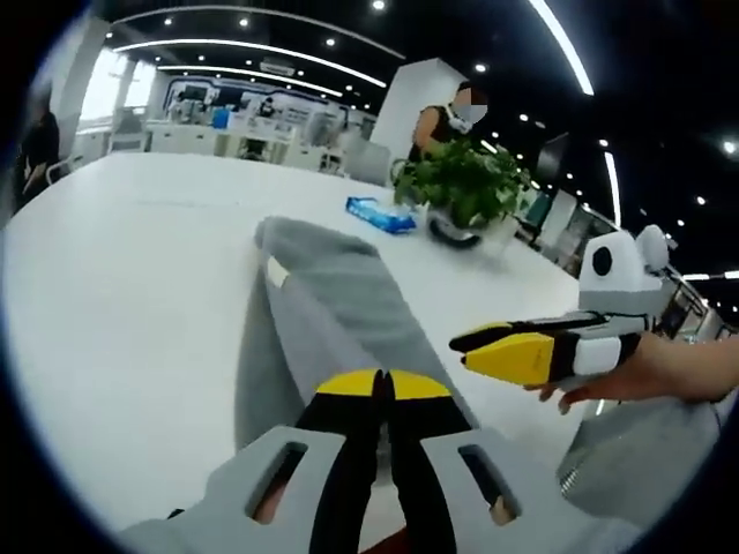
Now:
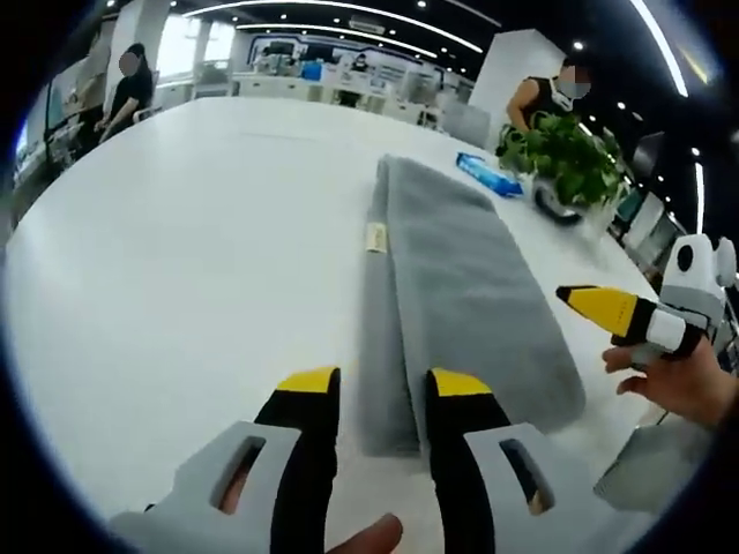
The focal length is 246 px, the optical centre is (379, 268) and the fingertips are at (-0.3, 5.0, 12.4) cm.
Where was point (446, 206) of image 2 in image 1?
[323, 257]
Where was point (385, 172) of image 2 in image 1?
[261, 234]
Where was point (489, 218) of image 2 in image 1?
[368, 264]
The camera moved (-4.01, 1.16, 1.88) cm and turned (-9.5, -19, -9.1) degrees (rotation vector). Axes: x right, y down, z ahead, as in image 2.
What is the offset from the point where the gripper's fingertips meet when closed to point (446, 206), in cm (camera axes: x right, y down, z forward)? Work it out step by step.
Same point in image 1: (323, 257)
Lens distortion: too large to triangulate
Depth by eye ≈ 26.8 cm
Right of the camera ≈ 7.6 cm
Down from the camera ≈ -7.2 cm
From the fingertips = (right, down, depth) - fingertips = (7.6, -7.2, 26.8) - (-0.3, 5.0, 12.4) = (7.9, -12.2, 14.4) cm
Would the fingertips close on that exact spot? no
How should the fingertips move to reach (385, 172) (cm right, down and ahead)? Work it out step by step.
Same point in image 1: (261, 234)
Lens distortion: too large to triangulate
Depth by eye ≈ 26.9 cm
Right of the camera ≈ 0.6 cm
Down from the camera ≈ -11.1 cm
From the fingertips = (right, down, depth) - fingertips = (0.6, -11.1, 26.9) - (-0.3, 5.0, 12.4) = (0.9, -16.1, 14.5) cm
Would the fingertips close on that exact spot? no
